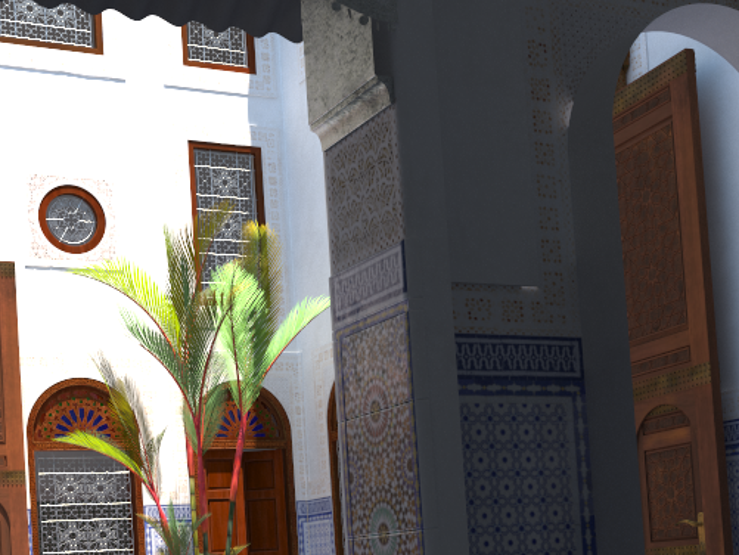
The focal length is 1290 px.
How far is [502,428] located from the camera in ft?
8.94

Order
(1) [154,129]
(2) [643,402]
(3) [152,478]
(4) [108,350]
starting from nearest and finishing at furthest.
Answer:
(2) [643,402], (3) [152,478], (4) [108,350], (1) [154,129]

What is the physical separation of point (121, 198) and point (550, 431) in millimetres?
5074

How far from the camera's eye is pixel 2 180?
7.14 metres

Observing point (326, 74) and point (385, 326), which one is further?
point (326, 74)

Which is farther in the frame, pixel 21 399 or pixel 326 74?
pixel 21 399

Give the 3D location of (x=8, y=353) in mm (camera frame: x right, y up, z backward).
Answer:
(-1932, -393, -6843)

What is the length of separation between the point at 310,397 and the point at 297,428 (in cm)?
21

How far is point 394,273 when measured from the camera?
239 centimetres

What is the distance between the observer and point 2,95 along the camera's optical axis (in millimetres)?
7265

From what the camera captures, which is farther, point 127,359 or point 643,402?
point 127,359

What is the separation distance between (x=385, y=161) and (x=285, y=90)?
5.77 metres

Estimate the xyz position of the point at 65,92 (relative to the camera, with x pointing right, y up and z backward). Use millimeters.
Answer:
(-1710, 1025, -7457)

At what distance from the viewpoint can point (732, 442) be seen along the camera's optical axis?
4.74 metres

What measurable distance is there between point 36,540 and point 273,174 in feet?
8.71

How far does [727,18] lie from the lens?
10.3 feet

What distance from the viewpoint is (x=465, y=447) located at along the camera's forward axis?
105 inches

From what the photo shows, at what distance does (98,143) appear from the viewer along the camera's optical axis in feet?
24.5

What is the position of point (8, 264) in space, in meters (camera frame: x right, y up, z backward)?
(-1.95, 0.07, -6.97)

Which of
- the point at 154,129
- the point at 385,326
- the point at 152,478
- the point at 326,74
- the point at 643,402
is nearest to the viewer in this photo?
the point at 385,326

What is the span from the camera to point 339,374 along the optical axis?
8.37 feet

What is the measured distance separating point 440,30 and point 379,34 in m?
0.39

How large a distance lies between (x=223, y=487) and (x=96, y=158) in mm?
1995
